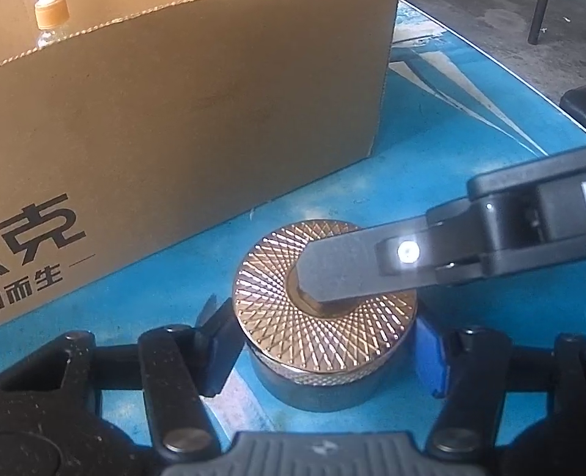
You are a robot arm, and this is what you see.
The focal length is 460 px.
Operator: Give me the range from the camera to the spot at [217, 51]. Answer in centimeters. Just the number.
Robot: 14.8
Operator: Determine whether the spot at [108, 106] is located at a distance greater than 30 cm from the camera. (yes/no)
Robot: No.
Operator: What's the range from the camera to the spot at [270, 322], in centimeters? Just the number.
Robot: 12.5
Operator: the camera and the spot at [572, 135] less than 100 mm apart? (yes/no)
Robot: No.
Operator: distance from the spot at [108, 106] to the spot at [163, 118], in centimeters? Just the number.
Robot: 2.2
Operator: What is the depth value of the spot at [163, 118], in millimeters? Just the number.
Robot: 155
